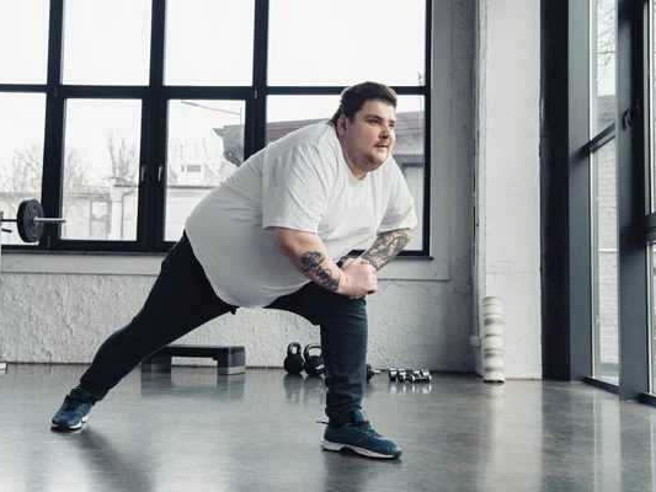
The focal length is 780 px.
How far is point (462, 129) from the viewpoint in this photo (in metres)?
5.27

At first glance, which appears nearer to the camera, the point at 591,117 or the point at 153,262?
the point at 591,117

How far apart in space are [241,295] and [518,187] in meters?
2.89

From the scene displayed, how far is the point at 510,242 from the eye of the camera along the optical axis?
15.4 ft

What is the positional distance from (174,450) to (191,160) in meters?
3.56

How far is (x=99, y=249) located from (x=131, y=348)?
3.16 m

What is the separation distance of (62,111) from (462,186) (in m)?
2.86

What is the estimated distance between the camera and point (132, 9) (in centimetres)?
557

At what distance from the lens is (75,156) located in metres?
5.52

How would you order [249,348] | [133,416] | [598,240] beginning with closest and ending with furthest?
1. [133,416]
2. [598,240]
3. [249,348]

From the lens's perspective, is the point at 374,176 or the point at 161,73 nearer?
the point at 374,176

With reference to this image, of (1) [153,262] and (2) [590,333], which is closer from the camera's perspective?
(2) [590,333]

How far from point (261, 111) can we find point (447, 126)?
1295 millimetres

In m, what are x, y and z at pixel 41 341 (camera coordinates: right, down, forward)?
(-1.96, 0.65, 5.29)

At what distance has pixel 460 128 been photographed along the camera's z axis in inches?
208

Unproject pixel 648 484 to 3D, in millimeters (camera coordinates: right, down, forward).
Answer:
(757, 563, 1837)

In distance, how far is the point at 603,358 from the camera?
13.8 ft

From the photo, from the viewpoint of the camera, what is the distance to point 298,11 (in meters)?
5.52

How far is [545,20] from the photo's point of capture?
4.80m

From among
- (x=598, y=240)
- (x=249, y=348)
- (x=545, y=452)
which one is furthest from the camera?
(x=249, y=348)

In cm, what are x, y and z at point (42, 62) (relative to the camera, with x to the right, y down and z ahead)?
(-205, -132, 556)

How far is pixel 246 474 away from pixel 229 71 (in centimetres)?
407

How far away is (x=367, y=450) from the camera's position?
212 cm
